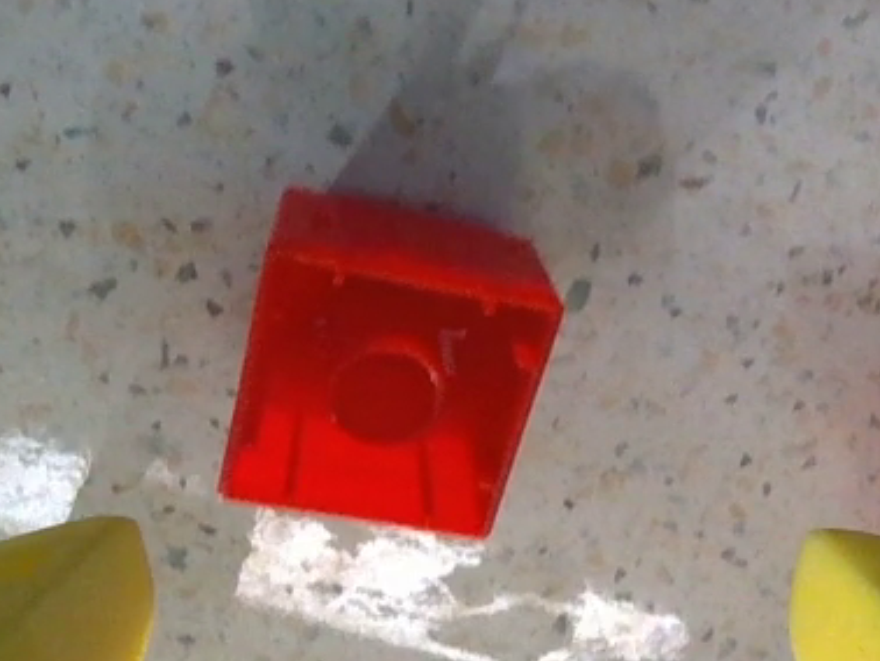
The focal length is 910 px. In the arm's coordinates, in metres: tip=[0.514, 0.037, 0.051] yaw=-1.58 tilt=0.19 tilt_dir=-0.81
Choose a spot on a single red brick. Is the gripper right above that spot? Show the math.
Single red brick: at (387, 389)
Going straight down, the gripper lands at: (455, 506)
Offset right in the picture: about -0.007 m
Offset up in the picture: about 0.015 m
Picture right, in the arm's axes = (cos(yaw), sin(yaw)) = (cos(-1.58), sin(-1.58)) = (-0.009, -1.000)
Picture up, in the arm's axes = (-sin(yaw), cos(yaw)) = (1.000, -0.009)
Move = offset right * picture right + offset up * picture up = -0.007 * (-0.009, -1.000) + 0.015 * (1.000, -0.009) = (0.015, 0.007) m
New position = tip + move = (0.514, 0.037) + (0.015, 0.007) = (0.529, 0.044) m
Distance to move = sqrt(0.015^2 + 0.007^2) = 0.017 m
Lined up (within 0.02 m)? 0.017 < 0.02, so yes
